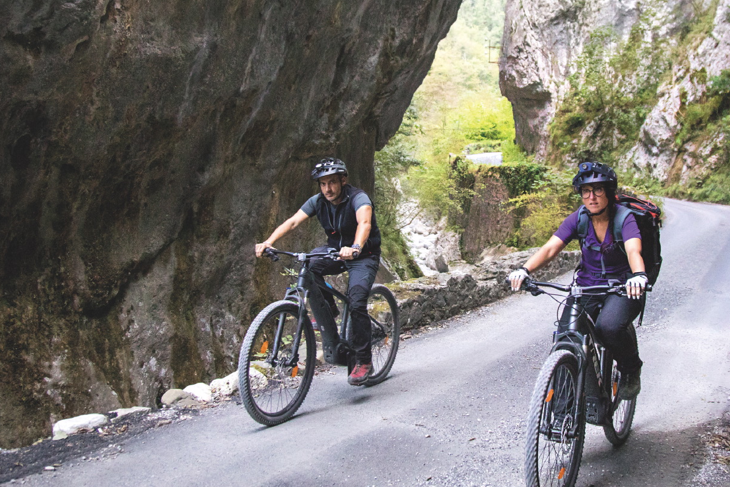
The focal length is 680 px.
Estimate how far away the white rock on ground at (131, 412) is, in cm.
575.4
